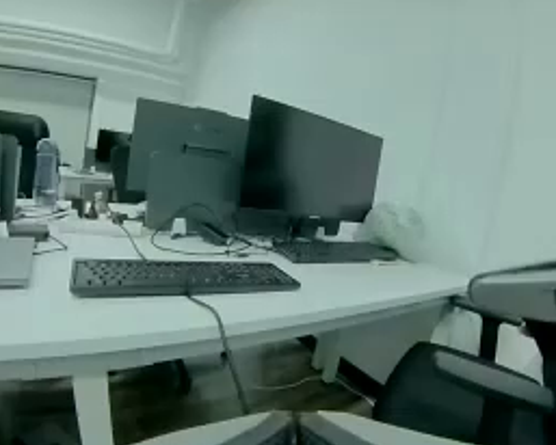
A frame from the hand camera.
Depth comparison between the worktop seen at x=76, y=327 and the keyboard seen at x=187, y=277: which is farther? Answer in a sentence. It's the keyboard.
Estimate depth: pixel x=310, y=264. Answer in a sentence. It's 0.92 meters away.
Could you tell me how far apart pixel x=310, y=264 and the keyboard seen at x=187, y=277 really are? Tell me briefly. Just about 0.43 meters.
Camera distance of pixel x=334, y=292? Tell me briefly. Approximately 0.71 meters.
Measure how far pixel x=334, y=292 and the worktop seen at x=76, y=327 are from each other. Tell me briefly. ~0.51 meters
